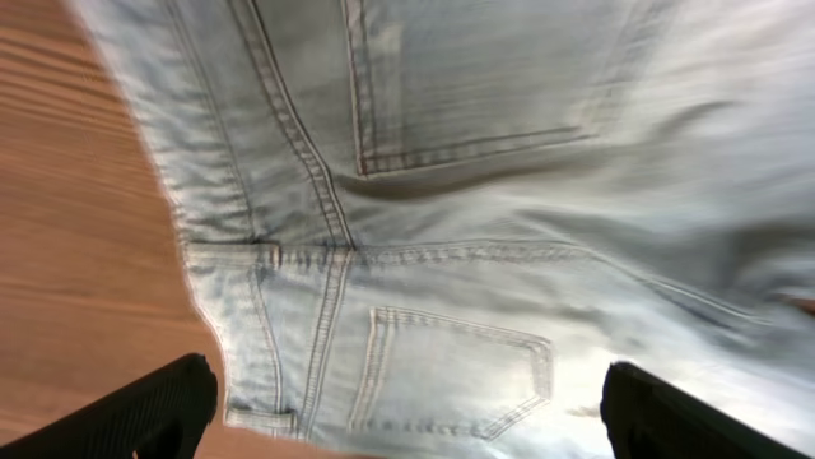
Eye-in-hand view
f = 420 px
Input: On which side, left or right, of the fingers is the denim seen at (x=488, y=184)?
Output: right
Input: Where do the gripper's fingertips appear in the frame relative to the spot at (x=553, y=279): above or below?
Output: below
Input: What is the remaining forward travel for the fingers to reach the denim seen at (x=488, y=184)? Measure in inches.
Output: 4.9 inches
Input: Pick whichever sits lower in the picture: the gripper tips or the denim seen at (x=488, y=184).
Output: the gripper tips
